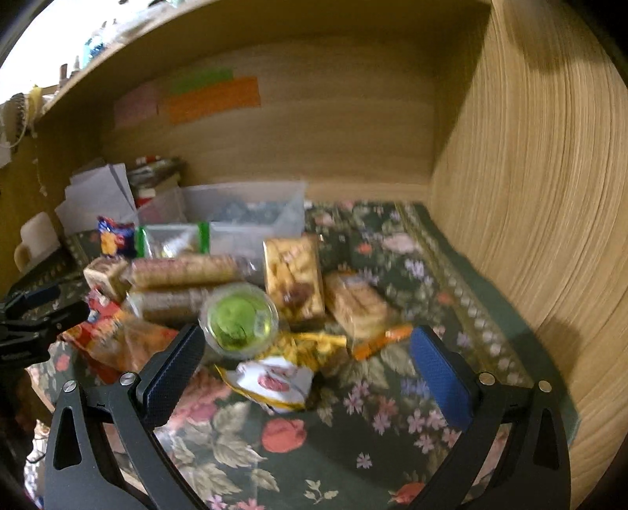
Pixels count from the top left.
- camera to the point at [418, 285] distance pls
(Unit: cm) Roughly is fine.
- 25 cm.
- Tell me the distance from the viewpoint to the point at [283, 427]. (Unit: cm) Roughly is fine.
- 12 cm.
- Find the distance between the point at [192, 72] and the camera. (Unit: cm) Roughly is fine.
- 32 cm.
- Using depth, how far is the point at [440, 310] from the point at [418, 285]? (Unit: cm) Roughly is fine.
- 4 cm.
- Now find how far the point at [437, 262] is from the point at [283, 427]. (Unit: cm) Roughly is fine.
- 26 cm.
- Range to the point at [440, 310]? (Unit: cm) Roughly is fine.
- 21 cm.
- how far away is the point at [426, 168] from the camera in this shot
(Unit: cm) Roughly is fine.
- 39 cm.
